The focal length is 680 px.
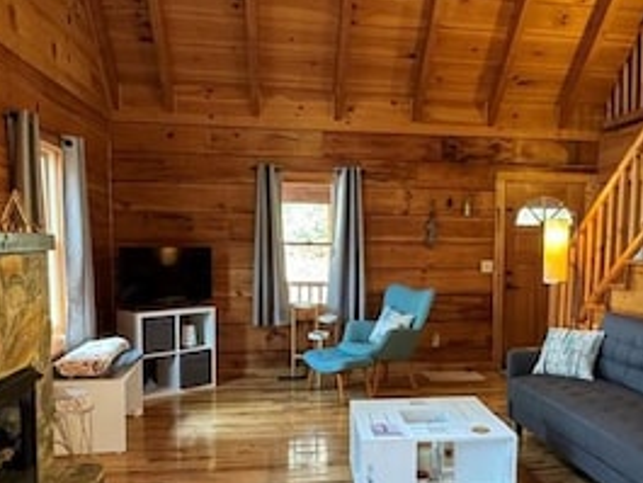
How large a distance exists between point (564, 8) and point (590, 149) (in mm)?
1686

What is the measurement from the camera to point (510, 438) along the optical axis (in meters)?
3.19

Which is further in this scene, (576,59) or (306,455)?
(576,59)

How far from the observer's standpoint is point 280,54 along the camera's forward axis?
617cm

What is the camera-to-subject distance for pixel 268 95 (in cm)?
659

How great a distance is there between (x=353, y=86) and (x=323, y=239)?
1.53 metres

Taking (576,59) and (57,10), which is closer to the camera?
(57,10)

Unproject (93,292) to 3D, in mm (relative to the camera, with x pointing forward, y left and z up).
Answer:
(5308, 1674, -408)

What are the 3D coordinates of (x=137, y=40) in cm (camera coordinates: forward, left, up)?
(605, 149, 165)

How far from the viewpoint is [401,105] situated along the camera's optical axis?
665 centimetres

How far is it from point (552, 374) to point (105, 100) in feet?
14.6

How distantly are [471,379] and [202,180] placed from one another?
125 inches

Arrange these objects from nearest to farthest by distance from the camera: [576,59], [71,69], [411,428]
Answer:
[411,428] → [71,69] → [576,59]

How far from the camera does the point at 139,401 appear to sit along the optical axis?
16.8ft

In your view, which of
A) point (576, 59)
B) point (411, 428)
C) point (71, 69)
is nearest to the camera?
point (411, 428)

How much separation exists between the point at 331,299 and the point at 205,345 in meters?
1.29

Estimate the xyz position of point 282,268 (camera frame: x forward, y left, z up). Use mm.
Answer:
(6560, 334, -280)

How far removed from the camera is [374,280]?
683cm

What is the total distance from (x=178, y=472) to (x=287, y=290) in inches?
115

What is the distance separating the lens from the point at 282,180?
6.75 metres

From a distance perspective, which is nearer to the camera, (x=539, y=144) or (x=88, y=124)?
(x=88, y=124)

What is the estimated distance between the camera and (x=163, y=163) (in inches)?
261

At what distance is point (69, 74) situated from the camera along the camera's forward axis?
5.12 metres
